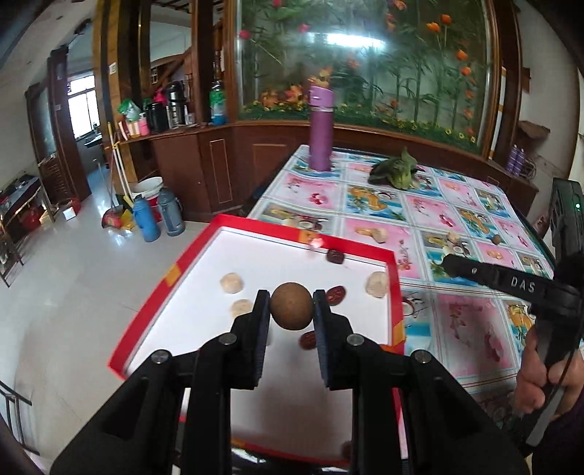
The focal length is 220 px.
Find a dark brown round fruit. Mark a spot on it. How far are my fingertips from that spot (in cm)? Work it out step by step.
Where the fingertips would meet: pixel (289, 299), depth ~ 13.1 cm
Dark brown round fruit: pixel (291, 302), depth ~ 10.7 cm
Forward = object depth - fingertip depth = 10.7 - 13.1 = -2.4 cm
Right of the fingertips ~ 0.1 cm
Down from the fingertips ~ -0.5 cm
Distance = sqrt(forward**2 + right**2 + down**2) = sqrt((-2.4)**2 + 0.1**2 + (-0.5)**2) = 2.5 cm
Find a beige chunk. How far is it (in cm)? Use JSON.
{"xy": [376, 286], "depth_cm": 24.8}
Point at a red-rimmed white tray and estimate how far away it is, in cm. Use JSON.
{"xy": [291, 416], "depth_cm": 14.9}
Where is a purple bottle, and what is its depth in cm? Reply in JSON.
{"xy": [321, 96], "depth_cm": 44.6}
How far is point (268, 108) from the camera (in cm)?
125.5
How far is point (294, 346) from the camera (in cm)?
20.3
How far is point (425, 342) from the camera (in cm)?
20.5
